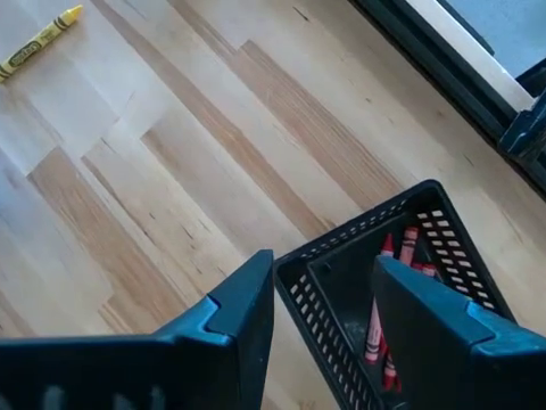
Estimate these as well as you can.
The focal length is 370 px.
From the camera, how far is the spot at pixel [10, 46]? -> The depth is 12.3 inches.
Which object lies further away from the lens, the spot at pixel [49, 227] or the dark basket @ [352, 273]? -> That's the spot at pixel [49, 227].
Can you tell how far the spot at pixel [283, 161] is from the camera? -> Roughly 10.9 inches.
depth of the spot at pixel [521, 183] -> The spot at pixel [521, 183] sits about 9.8 inches away.
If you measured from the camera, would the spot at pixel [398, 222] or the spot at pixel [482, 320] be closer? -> the spot at pixel [482, 320]
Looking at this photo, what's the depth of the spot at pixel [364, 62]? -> About 10.5 inches from the camera.
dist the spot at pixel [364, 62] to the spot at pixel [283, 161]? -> Looks like 3.7 inches.
